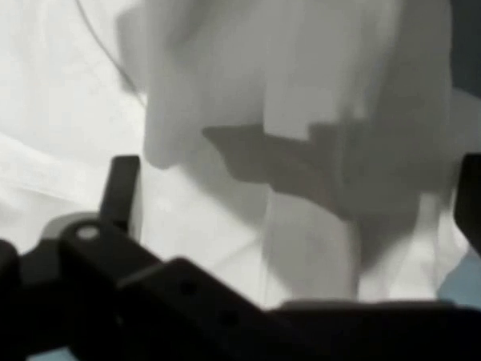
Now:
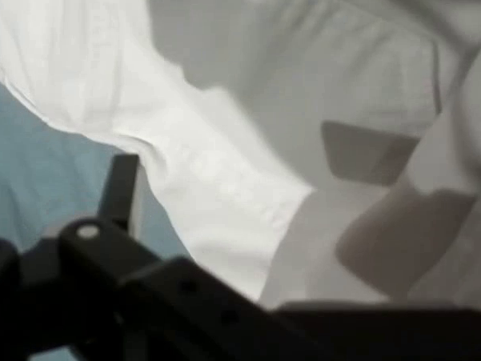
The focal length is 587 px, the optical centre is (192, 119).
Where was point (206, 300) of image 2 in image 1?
on the gripper
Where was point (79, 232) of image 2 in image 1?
on the gripper
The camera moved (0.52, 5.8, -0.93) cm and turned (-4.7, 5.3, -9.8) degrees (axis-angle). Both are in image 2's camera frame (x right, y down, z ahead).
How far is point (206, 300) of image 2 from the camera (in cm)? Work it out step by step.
Same point in image 1: it moves with the camera, so can't triangulate
Depth ≈ 8.9 cm
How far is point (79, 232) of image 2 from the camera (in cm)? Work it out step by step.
Same point in image 1: it moves with the camera, so can't triangulate
Depth ≈ 11.4 cm
